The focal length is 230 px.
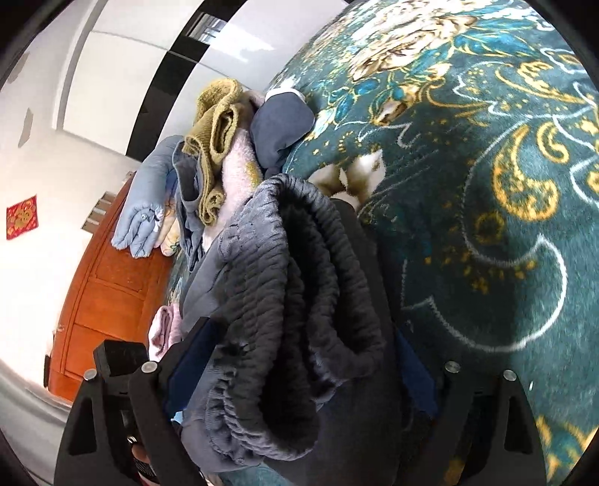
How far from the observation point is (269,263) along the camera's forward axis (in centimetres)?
10.3

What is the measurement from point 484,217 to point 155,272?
57.46 inches

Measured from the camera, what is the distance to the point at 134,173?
1492mm

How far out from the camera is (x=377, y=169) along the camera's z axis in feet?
0.543

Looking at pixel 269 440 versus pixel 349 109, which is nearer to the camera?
pixel 269 440

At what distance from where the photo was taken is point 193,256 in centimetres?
45.4

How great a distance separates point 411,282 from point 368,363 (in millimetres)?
52

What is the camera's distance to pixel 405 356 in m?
0.086

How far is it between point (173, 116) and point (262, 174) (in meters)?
1.758

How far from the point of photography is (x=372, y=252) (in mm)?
126

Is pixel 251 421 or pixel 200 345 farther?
pixel 200 345

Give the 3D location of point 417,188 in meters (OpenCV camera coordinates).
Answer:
(0.075, -0.043, 0.128)

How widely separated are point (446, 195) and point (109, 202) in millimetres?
1970

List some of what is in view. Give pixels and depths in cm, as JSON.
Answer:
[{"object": "wooden headboard", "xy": [109, 295], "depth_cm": 93.0}]

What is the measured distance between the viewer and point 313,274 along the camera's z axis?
4.37 inches

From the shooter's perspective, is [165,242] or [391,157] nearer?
[391,157]

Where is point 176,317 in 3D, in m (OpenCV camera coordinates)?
(-0.345, 0.169, 0.569)

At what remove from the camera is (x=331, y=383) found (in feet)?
0.276
